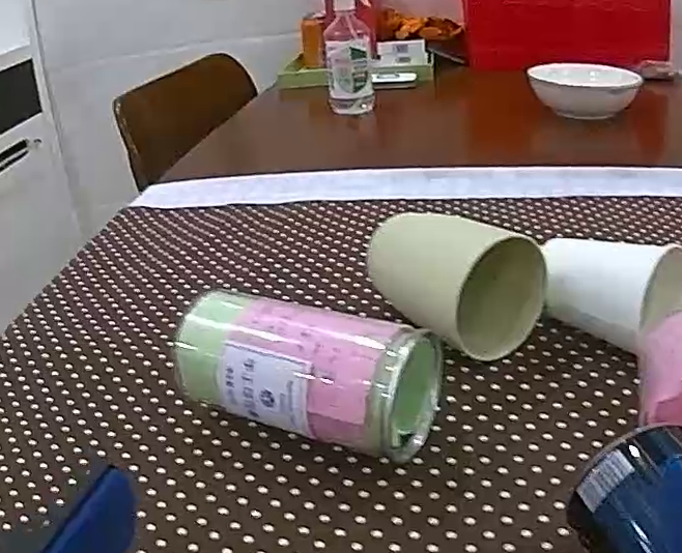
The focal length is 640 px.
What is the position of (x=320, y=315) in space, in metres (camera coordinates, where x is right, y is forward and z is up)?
(-0.011, 0.334, -0.020)

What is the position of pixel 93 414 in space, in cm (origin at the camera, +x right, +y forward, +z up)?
(-16.0, 38.1, -8.7)

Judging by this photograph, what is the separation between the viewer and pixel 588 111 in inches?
32.48

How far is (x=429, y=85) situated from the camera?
1.102 meters

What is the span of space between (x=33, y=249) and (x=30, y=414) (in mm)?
1303

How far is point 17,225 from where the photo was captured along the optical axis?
146.5 centimetres

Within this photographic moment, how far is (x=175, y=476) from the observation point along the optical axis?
1.076ft

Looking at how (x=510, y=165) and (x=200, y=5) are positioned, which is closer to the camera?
(x=510, y=165)

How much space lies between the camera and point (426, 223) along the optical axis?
410 millimetres

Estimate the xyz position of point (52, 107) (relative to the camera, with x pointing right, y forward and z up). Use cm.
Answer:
(-80.4, 159.2, 46.6)

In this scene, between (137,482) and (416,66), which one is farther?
(416,66)

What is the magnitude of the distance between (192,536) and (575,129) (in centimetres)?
72.3

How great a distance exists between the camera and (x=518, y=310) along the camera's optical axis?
1.330ft

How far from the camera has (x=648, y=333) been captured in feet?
1.066

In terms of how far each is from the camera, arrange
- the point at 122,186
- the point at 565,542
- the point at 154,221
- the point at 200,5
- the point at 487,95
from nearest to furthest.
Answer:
1. the point at 565,542
2. the point at 154,221
3. the point at 487,95
4. the point at 200,5
5. the point at 122,186

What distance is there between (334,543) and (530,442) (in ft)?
0.391

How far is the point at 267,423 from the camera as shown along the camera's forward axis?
33.2cm

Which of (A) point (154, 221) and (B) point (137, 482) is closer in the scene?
(B) point (137, 482)

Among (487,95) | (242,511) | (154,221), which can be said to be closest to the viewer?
(242,511)

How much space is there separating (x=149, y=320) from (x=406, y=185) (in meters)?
0.315

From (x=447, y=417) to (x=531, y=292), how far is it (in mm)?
106

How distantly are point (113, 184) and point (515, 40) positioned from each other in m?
1.122

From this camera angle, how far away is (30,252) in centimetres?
152.1
